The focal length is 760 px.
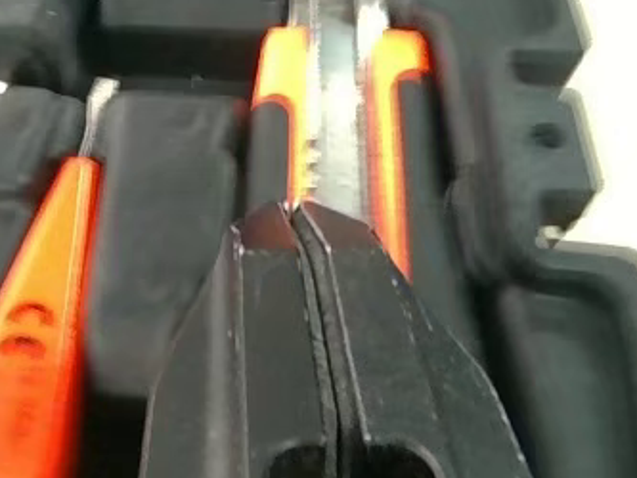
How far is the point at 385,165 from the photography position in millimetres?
120

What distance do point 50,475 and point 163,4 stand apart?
0.09 meters

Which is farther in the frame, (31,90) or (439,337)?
(31,90)

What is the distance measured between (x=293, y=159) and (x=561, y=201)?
0.04 m

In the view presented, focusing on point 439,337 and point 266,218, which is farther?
point 266,218

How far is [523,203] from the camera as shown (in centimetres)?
10.8

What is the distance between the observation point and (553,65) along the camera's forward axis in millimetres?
126

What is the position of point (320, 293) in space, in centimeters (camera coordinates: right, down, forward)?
(0.0, 0.5, 7.7)

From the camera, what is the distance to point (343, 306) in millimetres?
72

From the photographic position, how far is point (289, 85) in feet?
0.43

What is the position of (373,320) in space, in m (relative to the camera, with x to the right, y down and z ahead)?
(0.005, 0.007, 0.071)

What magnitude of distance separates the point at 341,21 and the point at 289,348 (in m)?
0.09

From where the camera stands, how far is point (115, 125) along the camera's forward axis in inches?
4.65

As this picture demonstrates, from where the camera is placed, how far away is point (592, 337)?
0.10 metres

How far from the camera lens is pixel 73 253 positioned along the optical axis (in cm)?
10.9

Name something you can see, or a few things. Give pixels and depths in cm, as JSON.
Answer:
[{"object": "black plastic tool case", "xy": [565, 140], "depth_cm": 11.5}, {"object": "orange-and-black utility knife", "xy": [339, 121], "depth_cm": 13.1}, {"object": "orange tester-style screwdriver", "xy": [10, 398], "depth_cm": 9.5}]

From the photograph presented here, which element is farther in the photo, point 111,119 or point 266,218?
point 111,119
